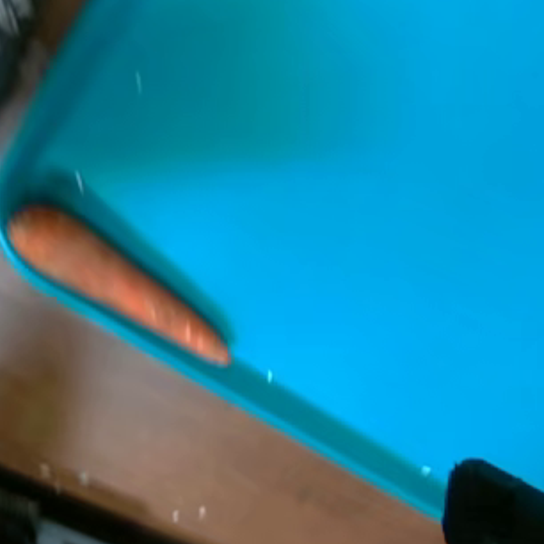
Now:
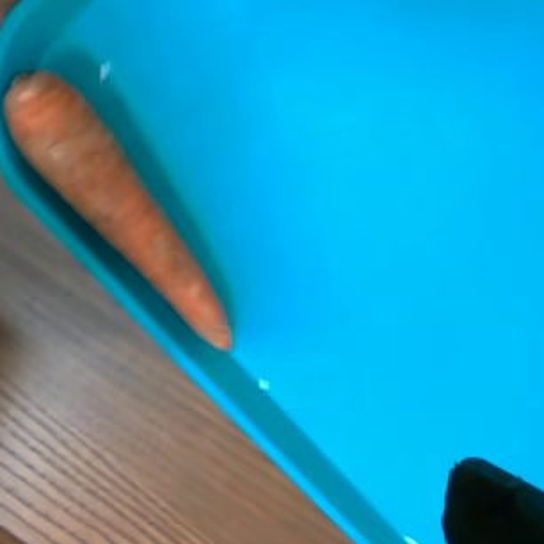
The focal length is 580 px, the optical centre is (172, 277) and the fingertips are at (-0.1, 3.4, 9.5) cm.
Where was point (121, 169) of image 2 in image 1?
[107, 260]
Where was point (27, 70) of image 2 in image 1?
[17, 209]
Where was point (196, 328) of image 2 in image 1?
[197, 354]
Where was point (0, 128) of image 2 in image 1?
[12, 248]
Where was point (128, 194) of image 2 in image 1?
[116, 277]
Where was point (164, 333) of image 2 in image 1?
[173, 361]
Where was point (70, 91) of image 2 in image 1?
[50, 217]
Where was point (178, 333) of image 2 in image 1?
[186, 357]
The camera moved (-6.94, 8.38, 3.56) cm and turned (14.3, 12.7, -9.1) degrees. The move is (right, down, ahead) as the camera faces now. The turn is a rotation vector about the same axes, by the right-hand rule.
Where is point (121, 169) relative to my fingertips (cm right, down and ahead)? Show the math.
Same point in image 1: (107, 260)
Lens distortion: small
With the camera's turn undone = (107, 260) rotated by (-14.3, -12.7, 9.1) degrees = (-40, 388)
Parallax in y = 388 - 169 = 219 px
Pixels from centre = 388 - 277 = 111 px
Depth = (focal length * move down - pixels from centre * move ahead) / parallax = (580 * 8.38 - 111 * 3.56) / 219 = (4860.4 - 395.16) / 219 = 4465.24 / 219 = 20.4 cm
Right of the camera = (x - centre x) * depth / focal length = (121 - 172) * 20.4 / 580 = -1.8 cm
Down from the camera = (y - centre y) * depth / focal length = (169 - 277) * 20.4 / 580 = -3.8 cm
From the fingertips = (right, down, depth) - fingertips = (-1.8, -3.8, 20.4) - (-0.1, 3.4, 9.5) = (-1.7, -7.2, 10.9) cm
Between the fingers? no
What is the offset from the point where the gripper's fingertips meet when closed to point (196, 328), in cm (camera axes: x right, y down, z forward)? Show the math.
Same point in image 1: (197, 354)
Lens distortion: small
With the camera's turn undone = (197, 354) rotated by (-14.3, -12.7, 9.1) degrees = (38, 505)
Parallax in y = 505 - 328 = 177 px
Pixels from centre = 505 - 277 = 228 px
Depth = (focal length * move down - pixels from centre * move ahead) / parallax = (580 * 8.38 - 228 * 3.56) / 177 = (4860.4 - 811.68) / 177 = 4048.72 / 177 = 22.9 cm
Right of the camera = (x - centre x) * depth / focal length = (196 - 172) * 22.9 / 580 = 0.9 cm
Down from the camera = (y - centre y) * depth / focal length = (328 - 277) * 22.9 / 580 = 2.0 cm
From the fingertips = (right, down, depth) - fingertips = (0.9, 2.0, 22.9) - (-0.1, 3.4, 9.5) = (1.0, -1.4, 13.4) cm
Between the fingers? no
